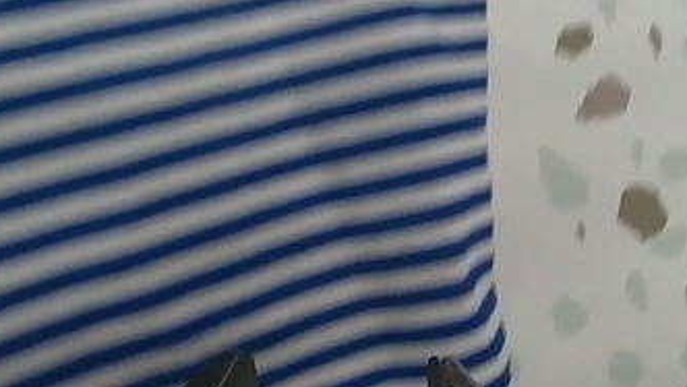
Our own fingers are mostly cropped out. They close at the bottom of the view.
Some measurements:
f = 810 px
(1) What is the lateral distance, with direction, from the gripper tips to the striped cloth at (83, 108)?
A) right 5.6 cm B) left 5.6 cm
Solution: B)
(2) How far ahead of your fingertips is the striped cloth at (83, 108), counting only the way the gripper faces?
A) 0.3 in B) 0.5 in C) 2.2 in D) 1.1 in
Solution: C)
